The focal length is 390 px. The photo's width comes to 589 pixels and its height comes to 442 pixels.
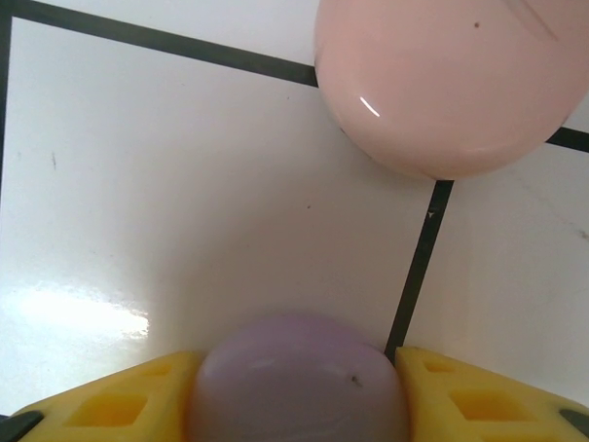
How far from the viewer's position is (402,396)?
8.0cm

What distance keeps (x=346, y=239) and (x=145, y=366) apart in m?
0.05

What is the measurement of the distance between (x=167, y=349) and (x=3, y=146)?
0.06m

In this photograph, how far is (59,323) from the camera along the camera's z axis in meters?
0.09

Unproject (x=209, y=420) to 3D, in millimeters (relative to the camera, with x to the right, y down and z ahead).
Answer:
(-17, 41, 77)

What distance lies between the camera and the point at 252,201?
0.09 m

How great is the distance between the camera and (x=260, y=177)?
8.6 cm

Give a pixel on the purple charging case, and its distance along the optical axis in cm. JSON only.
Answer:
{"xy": [298, 390], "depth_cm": 7.7}

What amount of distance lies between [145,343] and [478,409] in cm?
7.5

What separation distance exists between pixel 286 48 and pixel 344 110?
2.2 centimetres

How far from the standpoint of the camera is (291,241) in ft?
0.29

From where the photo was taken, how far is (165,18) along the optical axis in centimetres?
7.9

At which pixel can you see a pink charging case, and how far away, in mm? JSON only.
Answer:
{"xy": [444, 79], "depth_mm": 64}

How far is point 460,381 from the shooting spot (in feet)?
0.24

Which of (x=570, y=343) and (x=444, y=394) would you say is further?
(x=570, y=343)

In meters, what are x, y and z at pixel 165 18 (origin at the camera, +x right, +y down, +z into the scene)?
(-0.027, -0.042, 0.079)

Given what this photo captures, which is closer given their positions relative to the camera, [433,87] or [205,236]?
[433,87]

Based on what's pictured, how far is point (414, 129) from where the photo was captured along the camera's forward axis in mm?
67
